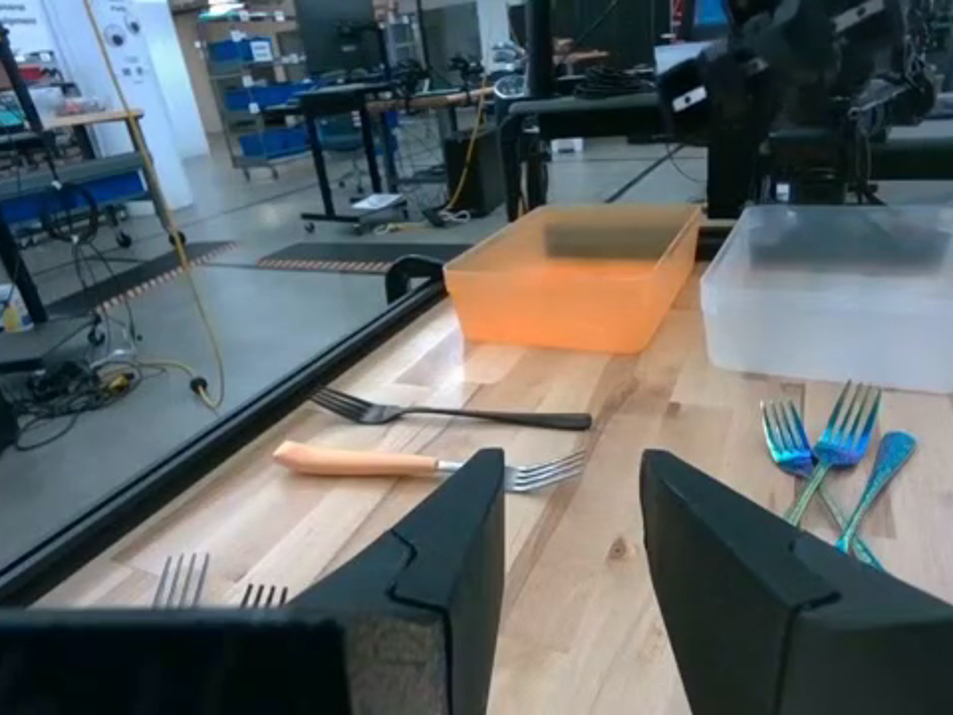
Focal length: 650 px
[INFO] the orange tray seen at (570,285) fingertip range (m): 0.412
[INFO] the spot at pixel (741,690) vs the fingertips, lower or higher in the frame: lower
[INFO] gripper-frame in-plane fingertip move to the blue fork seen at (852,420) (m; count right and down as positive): 0.201, 0.116
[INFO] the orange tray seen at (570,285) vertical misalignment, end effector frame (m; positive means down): 0.061
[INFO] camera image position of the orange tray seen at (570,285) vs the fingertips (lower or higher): higher
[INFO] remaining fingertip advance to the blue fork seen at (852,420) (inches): 10.7
